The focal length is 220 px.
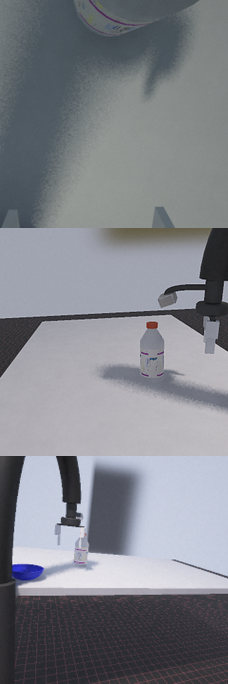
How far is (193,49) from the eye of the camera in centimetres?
22.6

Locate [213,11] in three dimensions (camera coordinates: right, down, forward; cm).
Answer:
(8.5, -8.9, 22.1)

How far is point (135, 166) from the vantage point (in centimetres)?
24.8

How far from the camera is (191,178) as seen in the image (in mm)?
265

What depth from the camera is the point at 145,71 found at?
22.3 cm

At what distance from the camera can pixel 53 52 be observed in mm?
201

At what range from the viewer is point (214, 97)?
0.799ft

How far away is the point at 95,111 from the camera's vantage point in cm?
22.3

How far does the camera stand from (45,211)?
0.24 metres

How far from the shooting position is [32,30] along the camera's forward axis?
0.19m
